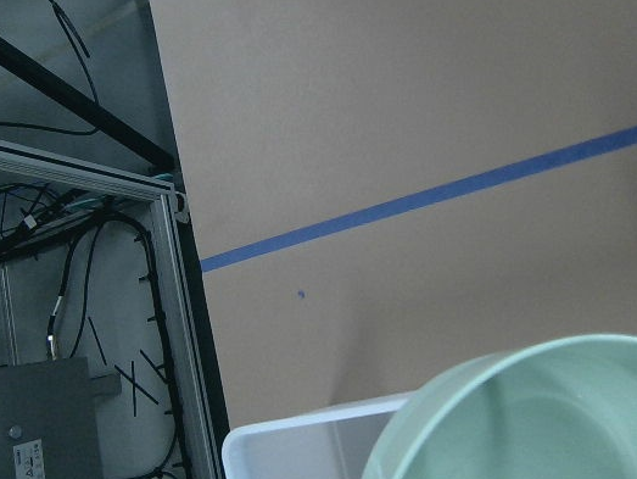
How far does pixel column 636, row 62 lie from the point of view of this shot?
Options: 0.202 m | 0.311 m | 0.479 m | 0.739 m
0.311 m
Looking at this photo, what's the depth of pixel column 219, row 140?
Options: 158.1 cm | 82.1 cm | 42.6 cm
42.6 cm
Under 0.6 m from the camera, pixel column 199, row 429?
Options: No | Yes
No
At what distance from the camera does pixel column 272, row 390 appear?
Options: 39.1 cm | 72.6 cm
39.1 cm
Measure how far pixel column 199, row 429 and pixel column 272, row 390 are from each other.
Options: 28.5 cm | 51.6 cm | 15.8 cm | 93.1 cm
93.1 cm
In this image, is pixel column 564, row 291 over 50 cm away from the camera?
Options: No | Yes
No
